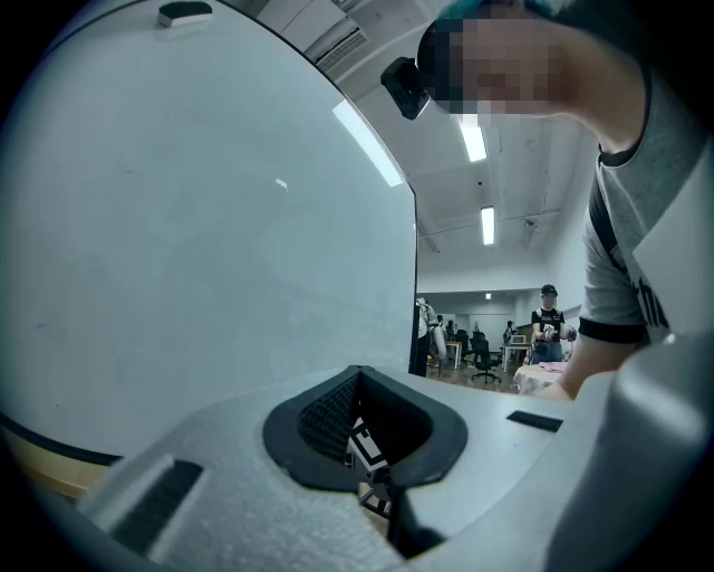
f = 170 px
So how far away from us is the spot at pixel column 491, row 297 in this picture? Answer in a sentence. The depth of the spot at pixel column 491, row 297 is 160.8 inches.
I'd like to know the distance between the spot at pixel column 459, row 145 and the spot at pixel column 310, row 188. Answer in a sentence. The distance of the spot at pixel column 459, row 145 from the spot at pixel column 310, row 188 is about 106.0 inches.
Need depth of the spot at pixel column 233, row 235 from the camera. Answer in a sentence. The depth of the spot at pixel column 233, row 235 is 7.2 inches.
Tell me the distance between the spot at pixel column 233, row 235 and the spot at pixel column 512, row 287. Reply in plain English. Straight-line distance, the spot at pixel column 233, row 235 to the spot at pixel column 512, row 287: 206.6 inches.
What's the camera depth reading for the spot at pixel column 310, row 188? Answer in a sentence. Along the camera's viewing axis, the spot at pixel column 310, row 188 is 11.0 inches out.
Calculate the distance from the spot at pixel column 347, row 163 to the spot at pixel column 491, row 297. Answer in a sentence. The actual distance between the spot at pixel column 347, row 163 and the spot at pixel column 491, row 297 is close to 213.6 inches.
